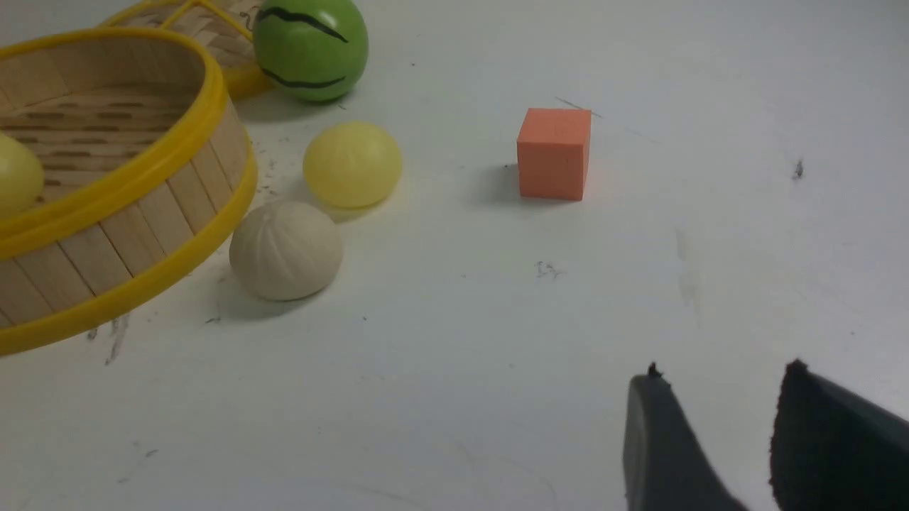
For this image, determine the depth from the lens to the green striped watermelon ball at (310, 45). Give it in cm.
About 41.0 cm

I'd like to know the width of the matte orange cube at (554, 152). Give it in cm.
About 3.7 cm

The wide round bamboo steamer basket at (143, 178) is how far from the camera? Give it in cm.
About 29.7 cm

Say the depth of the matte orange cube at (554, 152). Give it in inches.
About 12.9 in

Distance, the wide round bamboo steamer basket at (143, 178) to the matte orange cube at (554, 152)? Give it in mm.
About 196 mm

